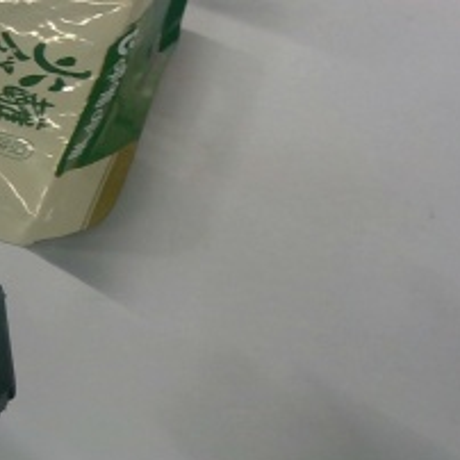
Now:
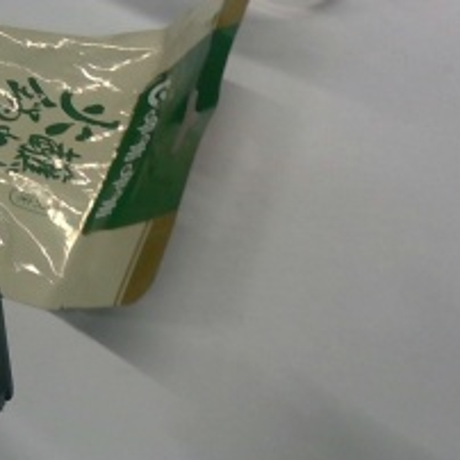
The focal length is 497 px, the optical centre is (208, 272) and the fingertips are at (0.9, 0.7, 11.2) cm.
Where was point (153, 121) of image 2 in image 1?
[122, 69]
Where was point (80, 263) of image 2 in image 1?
[52, 201]
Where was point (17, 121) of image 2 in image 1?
out of view
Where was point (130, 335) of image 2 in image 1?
[101, 267]
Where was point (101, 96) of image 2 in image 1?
[73, 49]
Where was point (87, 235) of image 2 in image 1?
[59, 176]
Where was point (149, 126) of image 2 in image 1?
[118, 74]
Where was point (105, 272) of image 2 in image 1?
[73, 205]
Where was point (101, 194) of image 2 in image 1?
[72, 139]
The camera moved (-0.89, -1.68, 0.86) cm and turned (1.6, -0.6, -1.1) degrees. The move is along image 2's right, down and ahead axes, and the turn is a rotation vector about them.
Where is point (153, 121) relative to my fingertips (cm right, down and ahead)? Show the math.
Same point in image 1: (122, 69)
Lens distortion: small
With the camera's turn undone = (122, 69) rotated by (-1.6, 0.6, 1.1) degrees = (132, 84)
Parallax in y = 84 − 121 = -37 px
Pixels from centre = 84 − 272 = -188 px
Depth = (focal length × move down − pixels from centre × move ahead) ÷ parallax = (497 × (-1.68) − (-188) × 0.86) ÷ (-37) = (-834.96 − (-161.68)) ÷ (-37) = -673.28 ÷ (-37) = 18.2 cm
Right of the camera = (x − centre x) × depth ÷ focal length = (153 − 208) × 18.2 ÷ 497 = -2.0 cm
Down from the camera = (y − centre y) × depth ÷ focal length = (121 − 272) × 18.2 ÷ 497 = -5.5 cm
From the fingertips = (right, down, depth) − fingertips = (-2.0, -5.5, 18.2) − (0.9, 0.7, 11.2) = (-2.9, -6.2, 7.0) cm
Would the fingertips close on that exact spot? no
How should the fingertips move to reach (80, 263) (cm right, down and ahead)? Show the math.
Same point in image 1: (52, 201)
Lens distortion: small
With the camera's turn undone = (52, 201) rotated by (-1.6, 0.6, 1.1) degrees = (60, 212)
Parallax in y = 212 − 263 = -51 px
Pixels from centre = 212 − 272 = -60 px
Depth = (focal length × move down − pixels from centre × move ahead) ÷ parallax = (497 × (-1.68) − (-60) × 0.86) ÷ (-51) = (-834.96 − (-51.6)) ÷ (-51) = -783.36 ÷ (-51) = 15.4 cm
Right of the camera = (x − centre x) × depth ÷ focal length = (80 − 208) × 15.4 ÷ 497 = -4.0 cm
Down from the camera = (y − centre y) × depth ÷ focal length = (263 − 272) × 15.4 ÷ 497 = -0.3 cm
From the fingertips = (right, down, depth) − fingertips = (-4.0, -0.3, 15.4) − (0.9, 0.7, 11.2) = (-4.9, -1.0, 4.2) cm
Would the fingertips close on that exact spot? no
